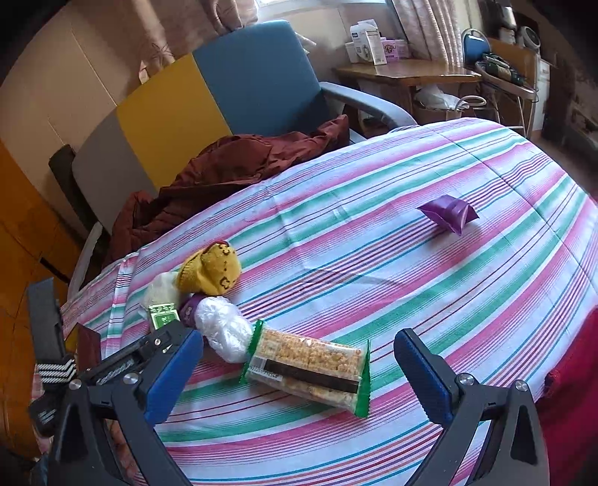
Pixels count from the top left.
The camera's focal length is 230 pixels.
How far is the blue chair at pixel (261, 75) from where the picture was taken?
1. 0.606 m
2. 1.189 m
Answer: 1.
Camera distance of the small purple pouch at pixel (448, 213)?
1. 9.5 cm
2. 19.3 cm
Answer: 2.
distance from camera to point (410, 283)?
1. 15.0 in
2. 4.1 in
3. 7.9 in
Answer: 3.
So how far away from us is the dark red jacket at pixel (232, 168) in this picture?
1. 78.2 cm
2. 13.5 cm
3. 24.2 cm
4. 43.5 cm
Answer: 4.
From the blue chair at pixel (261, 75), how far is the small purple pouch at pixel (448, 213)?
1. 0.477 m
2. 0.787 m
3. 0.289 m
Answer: 2.
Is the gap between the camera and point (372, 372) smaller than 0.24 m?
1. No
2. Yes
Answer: 2.
